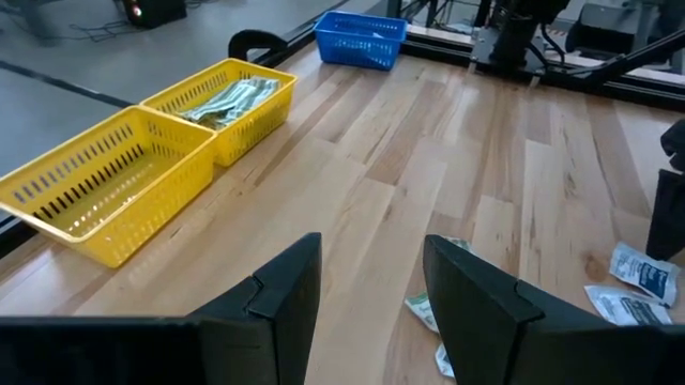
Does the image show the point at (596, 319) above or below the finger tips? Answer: below
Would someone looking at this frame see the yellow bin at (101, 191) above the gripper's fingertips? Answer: yes
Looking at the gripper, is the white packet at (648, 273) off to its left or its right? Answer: right
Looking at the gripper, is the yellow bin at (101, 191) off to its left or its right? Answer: left
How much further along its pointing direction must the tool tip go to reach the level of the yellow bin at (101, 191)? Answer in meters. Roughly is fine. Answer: approximately 0.23 meters
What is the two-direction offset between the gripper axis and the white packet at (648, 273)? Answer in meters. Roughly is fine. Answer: 0.26 meters right and 0.12 meters down
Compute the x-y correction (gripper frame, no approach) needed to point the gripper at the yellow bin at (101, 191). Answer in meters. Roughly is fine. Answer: 0.26 meters left and 0.06 meters down
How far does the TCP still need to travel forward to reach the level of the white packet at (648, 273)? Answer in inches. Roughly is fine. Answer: approximately 7 inches
